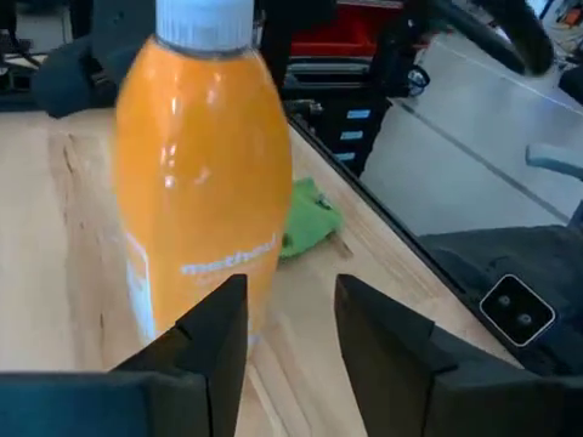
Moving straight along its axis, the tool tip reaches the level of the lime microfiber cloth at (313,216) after 10.2 inches.
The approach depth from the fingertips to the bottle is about 1.5 inches.
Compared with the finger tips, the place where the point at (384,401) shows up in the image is lower.
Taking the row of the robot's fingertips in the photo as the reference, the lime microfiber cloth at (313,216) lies above it.
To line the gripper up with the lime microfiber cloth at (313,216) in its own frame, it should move 1.7 inches right and 2.7 inches down.
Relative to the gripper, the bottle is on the left.
